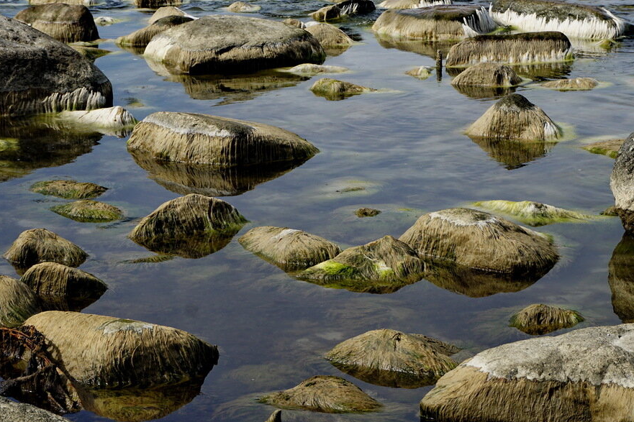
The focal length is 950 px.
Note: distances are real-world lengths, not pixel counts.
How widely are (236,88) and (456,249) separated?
7.05 metres

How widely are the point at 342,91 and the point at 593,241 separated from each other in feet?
19.8

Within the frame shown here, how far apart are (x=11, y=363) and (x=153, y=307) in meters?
1.13

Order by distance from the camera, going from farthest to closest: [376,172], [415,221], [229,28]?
[229,28] > [376,172] > [415,221]

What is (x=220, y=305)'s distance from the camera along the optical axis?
265 inches

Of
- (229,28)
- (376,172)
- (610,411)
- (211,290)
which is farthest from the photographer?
(229,28)

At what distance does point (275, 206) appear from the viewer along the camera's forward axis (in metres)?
8.83

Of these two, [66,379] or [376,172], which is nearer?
[66,379]

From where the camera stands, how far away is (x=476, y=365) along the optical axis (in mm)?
5260

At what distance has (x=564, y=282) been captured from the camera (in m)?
7.18

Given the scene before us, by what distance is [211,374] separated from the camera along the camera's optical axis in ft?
19.0

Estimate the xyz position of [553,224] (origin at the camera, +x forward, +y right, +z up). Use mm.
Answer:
(8306, 2061, -119)

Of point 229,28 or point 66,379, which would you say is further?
point 229,28

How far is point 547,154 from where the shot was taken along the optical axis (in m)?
10.4

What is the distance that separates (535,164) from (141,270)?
469 cm

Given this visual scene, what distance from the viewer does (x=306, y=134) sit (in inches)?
443

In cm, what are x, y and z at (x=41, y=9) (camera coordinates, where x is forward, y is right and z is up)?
(1786, -517, 378)

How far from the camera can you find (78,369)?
18.4 ft

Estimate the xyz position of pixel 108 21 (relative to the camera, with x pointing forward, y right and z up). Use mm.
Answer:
(19659, -4312, 3925)

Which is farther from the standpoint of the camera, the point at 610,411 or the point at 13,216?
the point at 13,216

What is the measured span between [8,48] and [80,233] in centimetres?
473

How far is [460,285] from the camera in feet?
23.4

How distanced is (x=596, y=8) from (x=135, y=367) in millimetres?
14752
